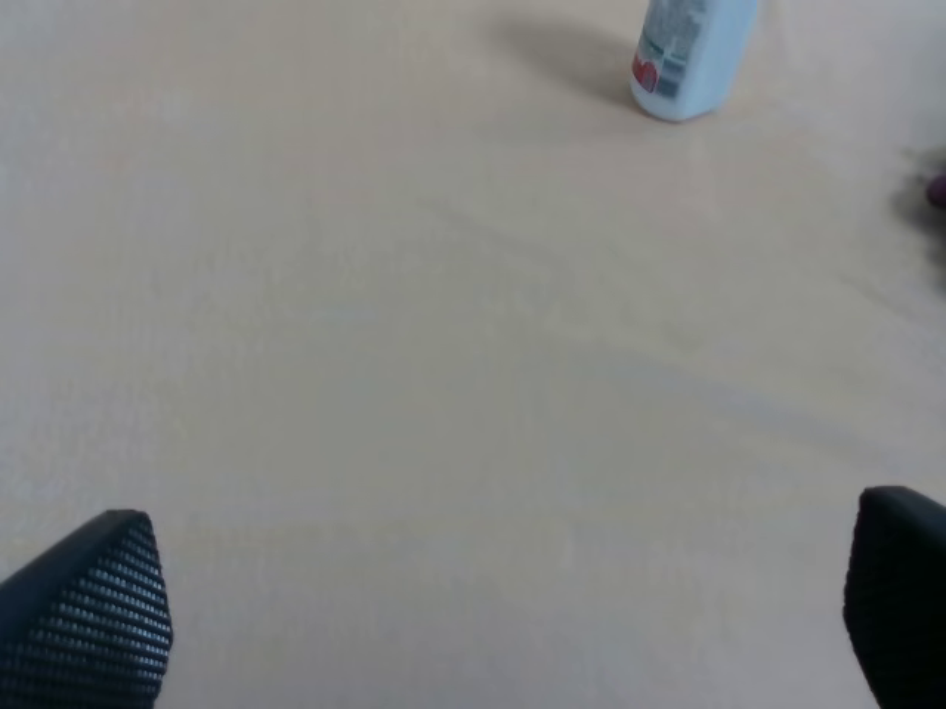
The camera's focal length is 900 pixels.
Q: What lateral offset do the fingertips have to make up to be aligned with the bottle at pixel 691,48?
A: Approximately 4.6 inches to the right.
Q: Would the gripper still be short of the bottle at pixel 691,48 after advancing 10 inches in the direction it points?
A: Yep.
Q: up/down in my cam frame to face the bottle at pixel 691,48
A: Direction: up.
